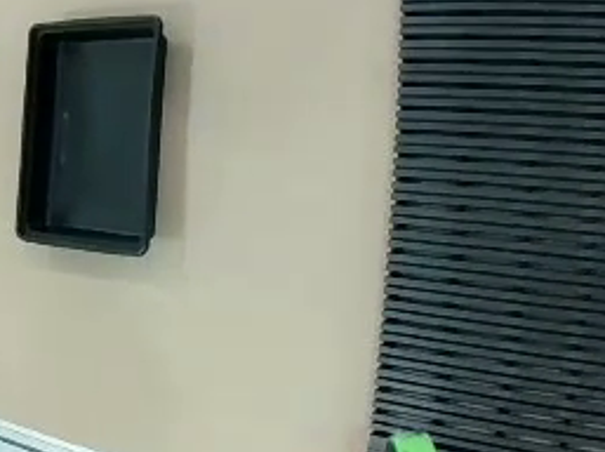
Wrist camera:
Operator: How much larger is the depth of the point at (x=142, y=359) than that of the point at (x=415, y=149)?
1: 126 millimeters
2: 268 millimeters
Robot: 1
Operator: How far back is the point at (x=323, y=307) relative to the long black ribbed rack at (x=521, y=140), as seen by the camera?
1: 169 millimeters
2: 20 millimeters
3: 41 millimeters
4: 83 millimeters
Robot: 4
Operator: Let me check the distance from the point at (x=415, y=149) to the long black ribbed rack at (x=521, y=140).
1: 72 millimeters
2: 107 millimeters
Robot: 1
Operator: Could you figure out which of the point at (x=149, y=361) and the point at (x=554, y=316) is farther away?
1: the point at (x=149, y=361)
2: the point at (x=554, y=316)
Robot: 1
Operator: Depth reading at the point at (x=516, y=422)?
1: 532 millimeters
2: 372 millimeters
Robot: 1
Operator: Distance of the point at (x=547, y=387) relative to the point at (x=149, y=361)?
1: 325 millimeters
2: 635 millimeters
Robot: 1
